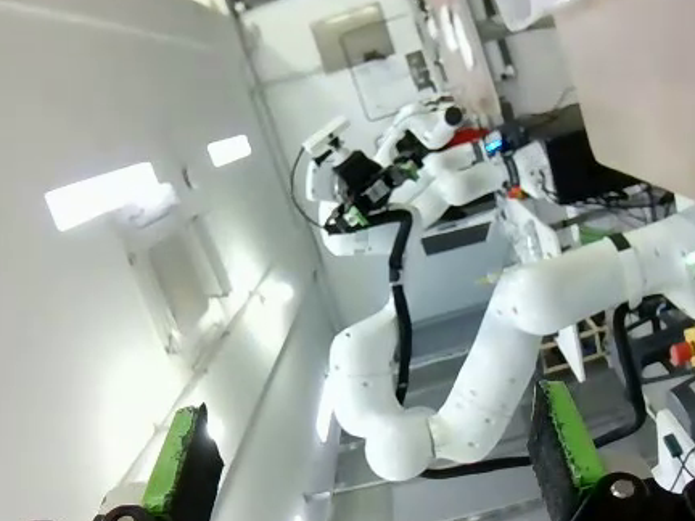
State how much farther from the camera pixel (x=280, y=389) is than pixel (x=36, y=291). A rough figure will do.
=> 2.3 m
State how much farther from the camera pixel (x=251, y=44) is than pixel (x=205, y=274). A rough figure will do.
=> 1.9 m
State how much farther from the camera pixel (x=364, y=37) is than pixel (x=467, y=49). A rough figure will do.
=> 3.5 m
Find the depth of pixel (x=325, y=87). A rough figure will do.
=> 5.8 m
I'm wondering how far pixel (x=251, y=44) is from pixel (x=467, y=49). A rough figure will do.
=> 4.1 m
